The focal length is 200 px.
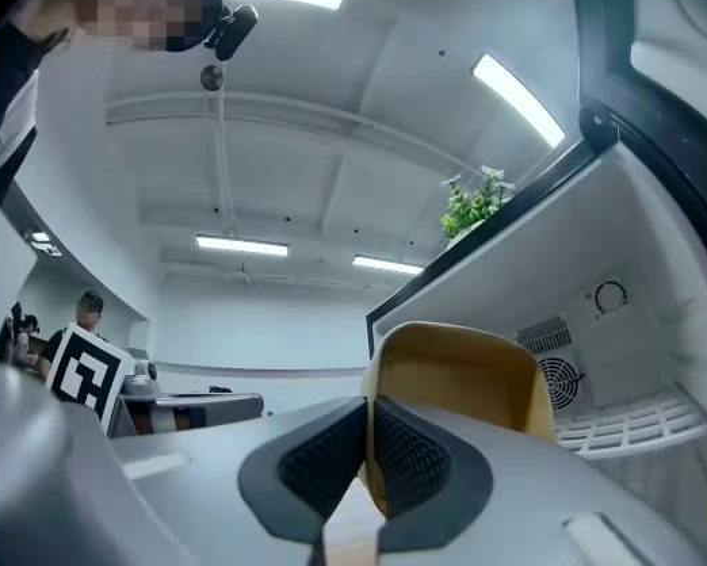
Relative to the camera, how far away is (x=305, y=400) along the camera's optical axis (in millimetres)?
3043

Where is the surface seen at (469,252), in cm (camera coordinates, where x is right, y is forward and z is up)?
(11.4, 18.3, 3.2)

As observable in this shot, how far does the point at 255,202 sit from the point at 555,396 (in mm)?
3256

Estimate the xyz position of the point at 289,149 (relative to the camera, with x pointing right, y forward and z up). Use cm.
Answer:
(-75.1, 212.0, 152.3)

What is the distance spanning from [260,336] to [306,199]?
2.304 meters

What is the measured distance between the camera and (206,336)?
3002mm

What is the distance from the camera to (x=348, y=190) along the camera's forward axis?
264.7 cm

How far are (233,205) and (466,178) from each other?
10.671 feet

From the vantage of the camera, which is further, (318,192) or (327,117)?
(318,192)

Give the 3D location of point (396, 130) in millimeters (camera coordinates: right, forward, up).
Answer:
(410, 1872, 1608)

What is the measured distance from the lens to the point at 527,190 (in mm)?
130

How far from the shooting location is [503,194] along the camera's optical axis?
26.2 centimetres

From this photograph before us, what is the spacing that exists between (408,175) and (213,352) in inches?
151.75

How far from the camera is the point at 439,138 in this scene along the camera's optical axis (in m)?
2.057

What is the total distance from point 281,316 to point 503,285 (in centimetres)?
369.8

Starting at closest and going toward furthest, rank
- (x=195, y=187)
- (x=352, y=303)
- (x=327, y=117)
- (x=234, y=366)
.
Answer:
(x=327, y=117) → (x=195, y=187) → (x=234, y=366) → (x=352, y=303)

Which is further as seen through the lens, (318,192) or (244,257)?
(244,257)

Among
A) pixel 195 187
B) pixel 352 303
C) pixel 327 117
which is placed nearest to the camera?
pixel 327 117

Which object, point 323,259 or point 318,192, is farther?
point 323,259

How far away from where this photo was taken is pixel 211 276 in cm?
346.0

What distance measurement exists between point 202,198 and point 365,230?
245.0 cm

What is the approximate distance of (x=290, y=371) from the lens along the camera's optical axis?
125.42 inches

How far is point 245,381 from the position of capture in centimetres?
291.0
